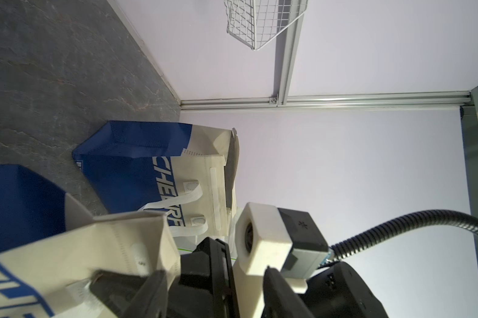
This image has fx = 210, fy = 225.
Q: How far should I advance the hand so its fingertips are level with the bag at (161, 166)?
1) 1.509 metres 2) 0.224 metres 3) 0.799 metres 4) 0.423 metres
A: 2)
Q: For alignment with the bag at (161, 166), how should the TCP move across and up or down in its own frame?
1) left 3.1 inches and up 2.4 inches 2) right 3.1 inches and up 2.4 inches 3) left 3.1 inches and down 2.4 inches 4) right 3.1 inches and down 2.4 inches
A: 3)
